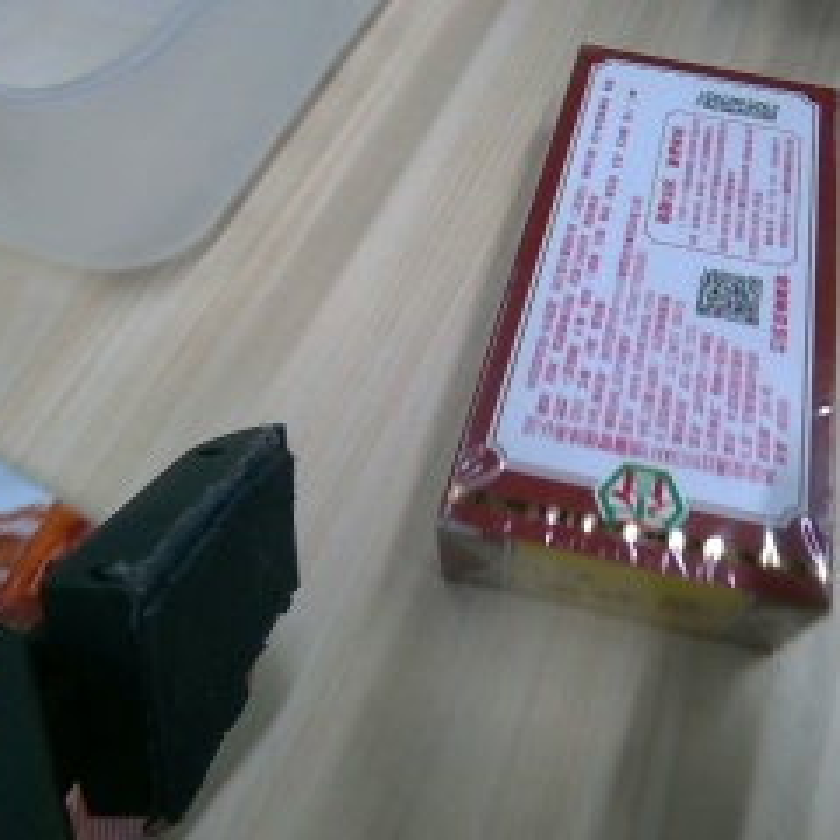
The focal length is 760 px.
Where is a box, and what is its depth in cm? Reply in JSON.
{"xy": [642, 491], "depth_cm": 11.5}
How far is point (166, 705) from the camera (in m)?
0.064
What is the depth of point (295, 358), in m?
0.153
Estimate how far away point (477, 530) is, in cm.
11.3
